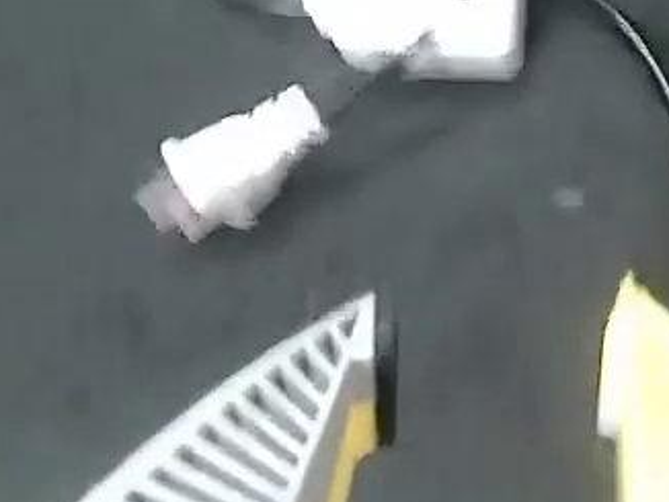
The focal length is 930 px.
Depth reading at point column 571, row 294 in inches?
=> 9.0 in.
So how far away from us is the boxy white socket located at column 423, row 5 in this picture in inches?
=> 9.4 in.
I need to know if point column 571, row 486 is closer than 20 in to the camera. (yes/no)
=> Yes.
Range to point column 581, row 472 in inches?
=> 8.6 in.
Length of the straight line joining point column 171, row 357 and the boxy white socket located at column 423, row 5 in inches?
=> 4.5 in.
how far away is point column 473, row 253 from the camera in this shot
Use inches.
=> 9.4 in.
Give the 3D distance separating point column 571, row 294 and point column 17, row 203. Use inches.
=> 6.4 in.
Report the depth value at point column 113, row 111. Use inches.
=> 11.1 in.
